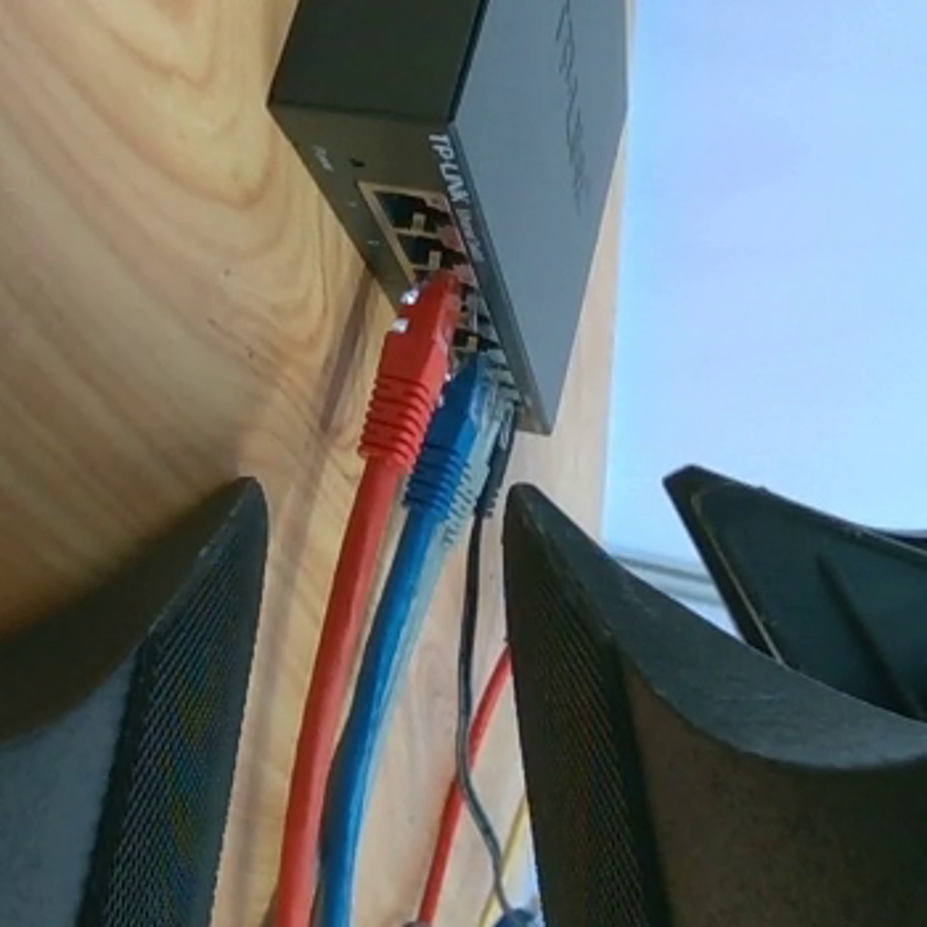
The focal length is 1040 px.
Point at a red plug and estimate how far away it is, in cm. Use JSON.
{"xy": [422, 340], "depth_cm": 17.4}
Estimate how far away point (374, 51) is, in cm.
13.2
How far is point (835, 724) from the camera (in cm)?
7.0
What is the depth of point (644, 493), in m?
0.89
